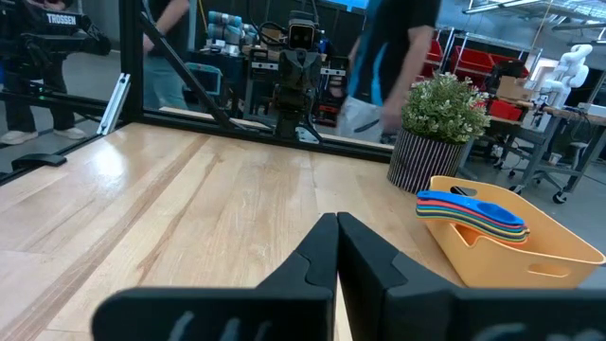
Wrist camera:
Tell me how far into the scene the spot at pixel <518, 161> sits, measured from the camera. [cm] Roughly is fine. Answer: 397 cm
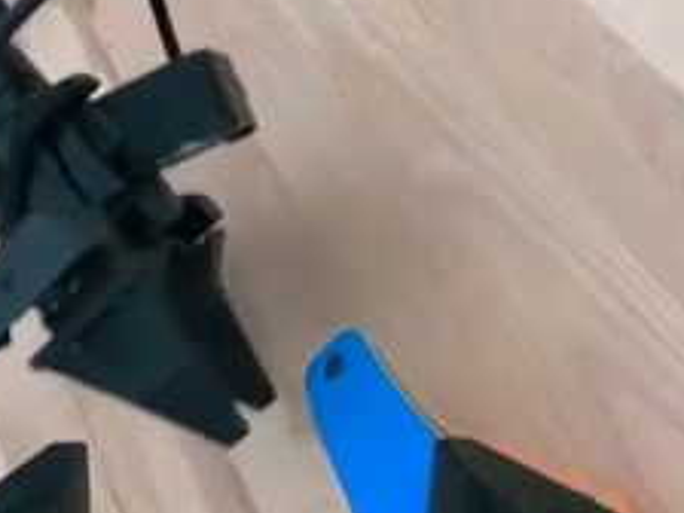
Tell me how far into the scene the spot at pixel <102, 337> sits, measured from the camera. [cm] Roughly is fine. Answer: 33 cm
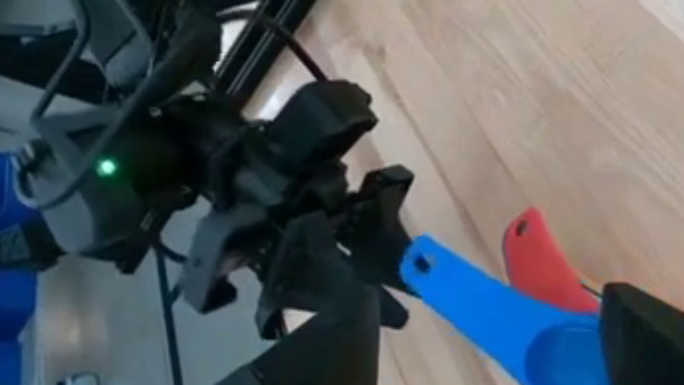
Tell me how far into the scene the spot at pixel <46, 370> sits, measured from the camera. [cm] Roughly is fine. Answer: 334 cm
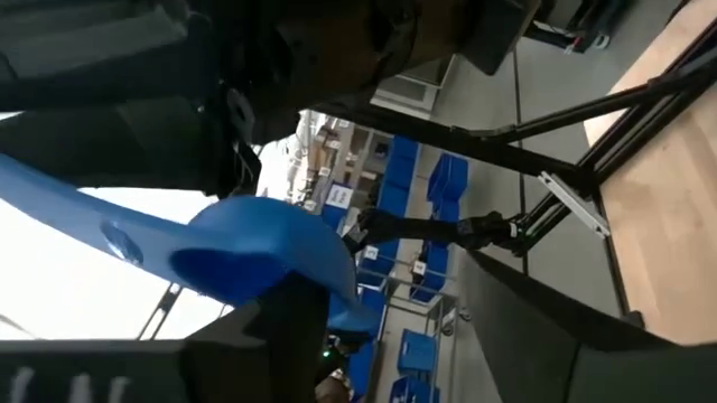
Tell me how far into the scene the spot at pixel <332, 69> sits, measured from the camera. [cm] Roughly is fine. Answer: 13 cm
